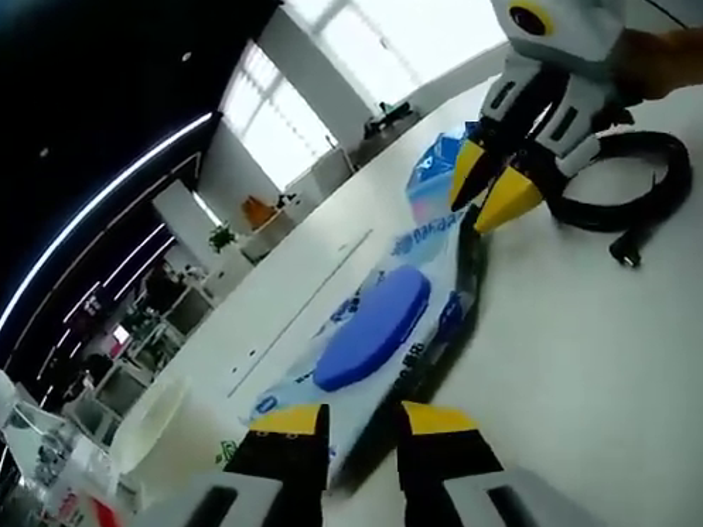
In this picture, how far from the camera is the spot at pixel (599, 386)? 8.0 cm.
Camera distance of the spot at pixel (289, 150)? 389.8 cm.
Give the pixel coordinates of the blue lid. (378, 324)
